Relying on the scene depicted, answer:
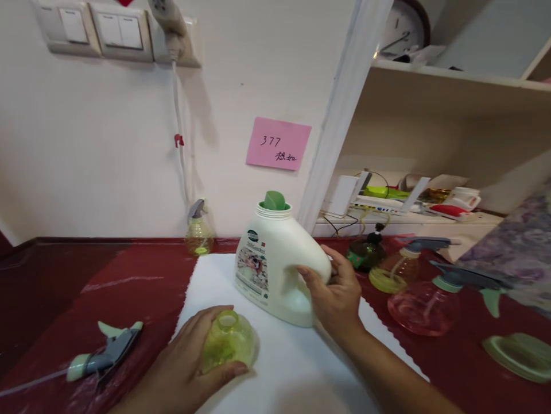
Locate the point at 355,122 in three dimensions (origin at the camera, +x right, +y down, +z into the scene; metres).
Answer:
(0.415, -0.587, 1.024)

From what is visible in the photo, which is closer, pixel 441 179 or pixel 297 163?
pixel 297 163

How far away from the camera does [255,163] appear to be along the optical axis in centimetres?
45.7

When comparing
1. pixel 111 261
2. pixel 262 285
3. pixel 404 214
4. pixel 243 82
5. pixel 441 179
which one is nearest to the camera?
pixel 262 285

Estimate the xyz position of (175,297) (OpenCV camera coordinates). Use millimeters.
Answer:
(-202, 242, 342)

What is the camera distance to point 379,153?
3.479 ft

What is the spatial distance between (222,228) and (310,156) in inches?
14.34

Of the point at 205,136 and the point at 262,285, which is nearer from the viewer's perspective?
the point at 262,285

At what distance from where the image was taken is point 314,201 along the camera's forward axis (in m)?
0.560

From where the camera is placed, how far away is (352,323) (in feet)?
0.810

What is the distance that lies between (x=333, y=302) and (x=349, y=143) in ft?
3.562

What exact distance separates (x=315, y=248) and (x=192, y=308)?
279mm

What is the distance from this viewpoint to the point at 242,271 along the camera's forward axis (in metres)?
0.349

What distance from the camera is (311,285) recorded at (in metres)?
0.267

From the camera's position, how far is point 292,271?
303 millimetres

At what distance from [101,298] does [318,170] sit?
620 mm

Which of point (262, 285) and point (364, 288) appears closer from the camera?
point (262, 285)

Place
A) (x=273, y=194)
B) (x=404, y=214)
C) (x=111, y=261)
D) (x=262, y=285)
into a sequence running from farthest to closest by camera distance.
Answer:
(x=404, y=214), (x=111, y=261), (x=262, y=285), (x=273, y=194)

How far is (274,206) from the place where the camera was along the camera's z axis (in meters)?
0.276

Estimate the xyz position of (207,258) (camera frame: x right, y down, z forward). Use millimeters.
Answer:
(-186, 183, 468)

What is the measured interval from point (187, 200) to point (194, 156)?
0.157 meters

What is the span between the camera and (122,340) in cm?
25.3

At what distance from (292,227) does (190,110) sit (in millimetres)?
387
